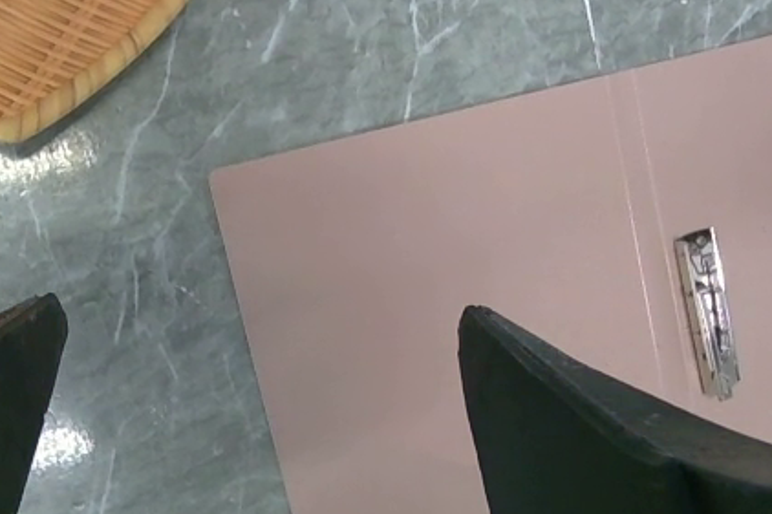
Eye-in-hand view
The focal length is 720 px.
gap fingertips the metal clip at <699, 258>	37.8 cm
